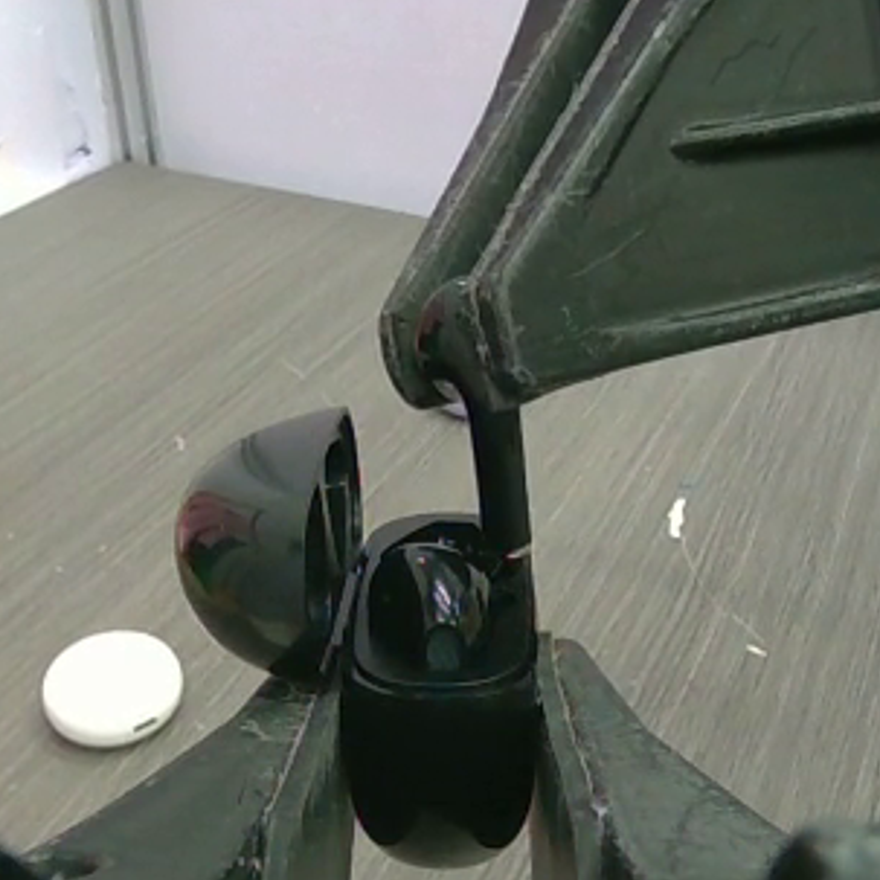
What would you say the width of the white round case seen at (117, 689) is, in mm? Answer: I'd put it at 49 mm.
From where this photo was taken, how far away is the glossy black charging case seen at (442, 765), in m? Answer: Close to 0.11 m.
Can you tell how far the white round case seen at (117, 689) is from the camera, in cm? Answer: Around 41 cm.
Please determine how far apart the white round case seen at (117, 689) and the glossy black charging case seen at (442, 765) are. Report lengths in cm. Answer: My estimate is 32 cm.
